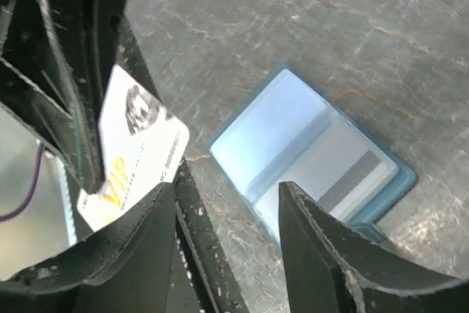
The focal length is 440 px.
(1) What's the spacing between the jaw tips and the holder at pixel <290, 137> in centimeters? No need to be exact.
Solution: about 19 centimetres
